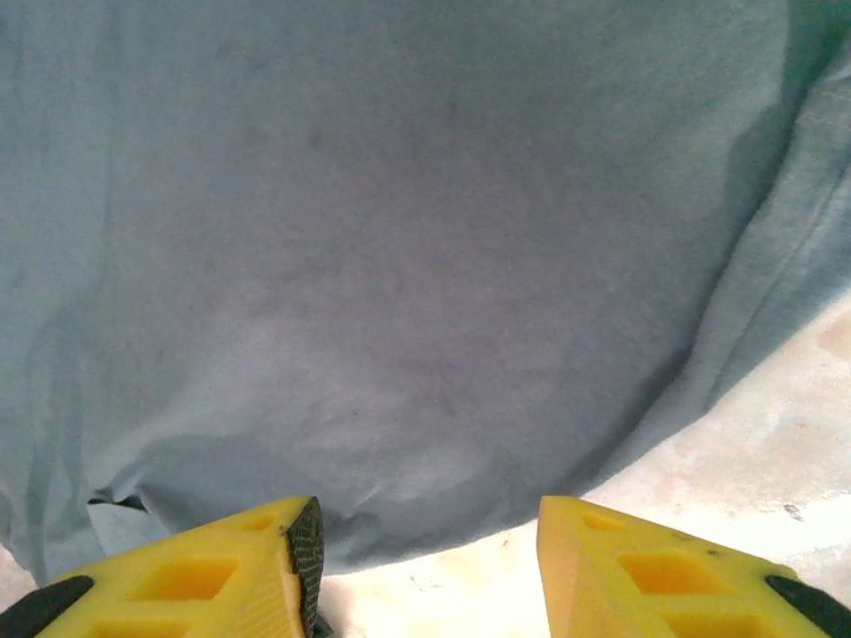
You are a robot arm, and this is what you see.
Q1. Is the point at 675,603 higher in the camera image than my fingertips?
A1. No.

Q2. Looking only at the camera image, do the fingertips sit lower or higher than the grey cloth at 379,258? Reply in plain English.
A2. The fingertips are lower in the camera image.

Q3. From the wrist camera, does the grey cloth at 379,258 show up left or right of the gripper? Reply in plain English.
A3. The lateral correction needed for the grey cloth at 379,258 is to the left.

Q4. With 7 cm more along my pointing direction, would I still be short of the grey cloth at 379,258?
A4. Yes

